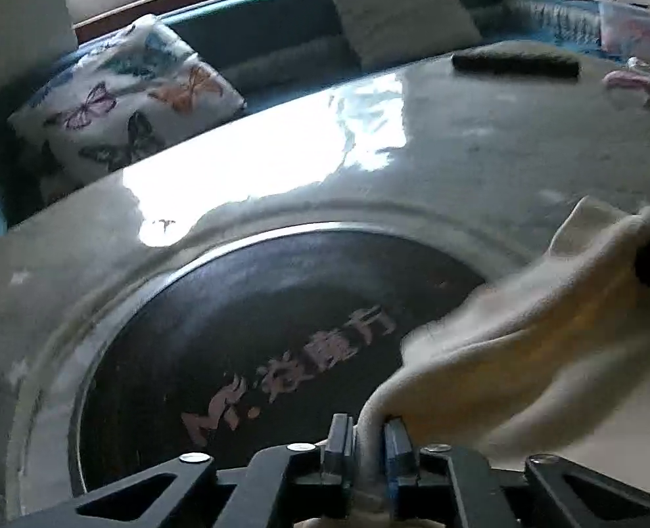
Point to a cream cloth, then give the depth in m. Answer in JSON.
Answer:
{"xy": [626, 392], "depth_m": 0.154}

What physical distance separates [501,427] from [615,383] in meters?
0.051

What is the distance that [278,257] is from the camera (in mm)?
305

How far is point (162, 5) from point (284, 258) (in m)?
2.065

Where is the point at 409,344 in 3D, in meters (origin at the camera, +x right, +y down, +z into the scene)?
(0.039, 0.037, 0.221)

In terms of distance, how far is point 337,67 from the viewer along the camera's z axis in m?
1.876

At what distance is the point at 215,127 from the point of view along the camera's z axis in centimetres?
143.1

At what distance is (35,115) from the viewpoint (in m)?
1.256

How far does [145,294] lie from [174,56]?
4.545ft

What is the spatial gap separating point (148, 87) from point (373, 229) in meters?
1.308

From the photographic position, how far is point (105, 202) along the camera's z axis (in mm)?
419

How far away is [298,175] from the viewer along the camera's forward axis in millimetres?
387

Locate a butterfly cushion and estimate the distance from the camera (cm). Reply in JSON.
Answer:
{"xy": [120, 110], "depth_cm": 130.1}

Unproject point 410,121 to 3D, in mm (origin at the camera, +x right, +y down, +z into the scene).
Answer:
(78, -136, 445)

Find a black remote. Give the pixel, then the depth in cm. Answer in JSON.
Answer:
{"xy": [514, 62], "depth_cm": 54.7}

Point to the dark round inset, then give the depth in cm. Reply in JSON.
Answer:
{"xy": [232, 346], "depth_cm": 25.1}

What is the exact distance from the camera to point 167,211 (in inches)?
14.92

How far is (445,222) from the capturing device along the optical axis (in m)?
0.302

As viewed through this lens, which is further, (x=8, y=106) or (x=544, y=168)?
(x=8, y=106)

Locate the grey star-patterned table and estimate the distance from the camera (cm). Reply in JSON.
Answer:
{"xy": [429, 142], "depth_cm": 40.0}

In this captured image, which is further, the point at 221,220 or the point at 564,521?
the point at 221,220

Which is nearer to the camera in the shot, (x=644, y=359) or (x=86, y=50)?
(x=644, y=359)
